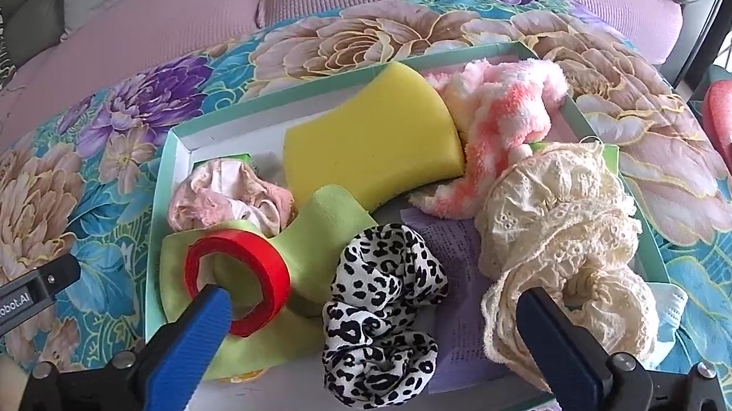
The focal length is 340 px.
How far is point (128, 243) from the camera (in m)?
0.22
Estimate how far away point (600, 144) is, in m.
0.15
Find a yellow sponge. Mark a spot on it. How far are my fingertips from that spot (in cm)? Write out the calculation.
Where the fingertips would meet: pixel (373, 281), depth: about 12.9 cm
Yellow sponge: pixel (387, 142), depth: about 17.2 cm
Forward = object depth - fingertip depth = 17.2 - 12.9 = 4.3 cm
Right of the fingertips: about 0.7 cm
Down from the fingertips: about -5.9 cm
Distance = sqrt(forward^2 + right^2 + down^2) = sqrt(4.3^2 + 0.7^2 + (-5.9)^2) = 7.3 cm
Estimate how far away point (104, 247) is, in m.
0.22
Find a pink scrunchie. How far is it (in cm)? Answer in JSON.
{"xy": [224, 189], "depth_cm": 17.3}
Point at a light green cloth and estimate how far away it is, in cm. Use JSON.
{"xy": [332, 217], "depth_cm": 16.5}
